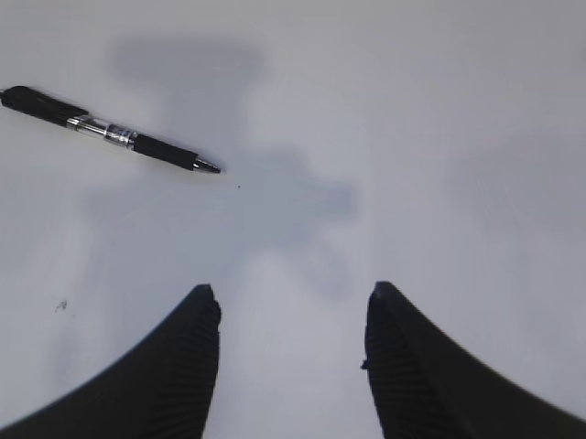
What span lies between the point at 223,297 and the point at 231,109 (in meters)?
0.121

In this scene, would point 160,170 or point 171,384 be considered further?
point 160,170

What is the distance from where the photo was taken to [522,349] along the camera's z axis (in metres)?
0.288

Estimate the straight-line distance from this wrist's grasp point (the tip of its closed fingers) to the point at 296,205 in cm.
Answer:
16.9

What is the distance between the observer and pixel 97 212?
11.05 inches

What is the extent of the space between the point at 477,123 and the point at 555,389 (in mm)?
177

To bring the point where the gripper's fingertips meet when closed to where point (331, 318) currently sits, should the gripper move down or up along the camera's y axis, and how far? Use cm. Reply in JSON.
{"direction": "down", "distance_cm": 4.8}

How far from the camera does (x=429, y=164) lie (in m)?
0.295

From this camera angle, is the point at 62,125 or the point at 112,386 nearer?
the point at 112,386

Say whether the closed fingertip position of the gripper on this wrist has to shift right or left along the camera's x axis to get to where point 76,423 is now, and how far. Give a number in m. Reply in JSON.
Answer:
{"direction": "left", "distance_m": 0.028}

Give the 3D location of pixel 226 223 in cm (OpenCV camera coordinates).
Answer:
(-4.3, 1.3, 28.5)

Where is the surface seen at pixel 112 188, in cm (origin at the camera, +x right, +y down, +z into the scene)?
(-11.4, -0.9, 28.3)

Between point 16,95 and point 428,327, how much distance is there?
285 millimetres

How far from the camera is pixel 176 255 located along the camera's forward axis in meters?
0.281

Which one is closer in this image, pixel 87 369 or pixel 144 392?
pixel 144 392

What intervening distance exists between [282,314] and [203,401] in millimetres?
183

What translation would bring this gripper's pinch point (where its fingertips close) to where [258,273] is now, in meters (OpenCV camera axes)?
(-0.021, 0.019, 0.162)

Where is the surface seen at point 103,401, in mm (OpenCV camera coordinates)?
(-29, 30, 68)

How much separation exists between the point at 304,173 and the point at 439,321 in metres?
0.127

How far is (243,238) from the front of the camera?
28.4 centimetres

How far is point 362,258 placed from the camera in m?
0.287

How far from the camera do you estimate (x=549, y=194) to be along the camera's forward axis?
298 millimetres

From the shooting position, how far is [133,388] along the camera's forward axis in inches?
2.82

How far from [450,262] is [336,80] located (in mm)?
140

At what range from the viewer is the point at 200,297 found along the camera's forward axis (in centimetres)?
10.6
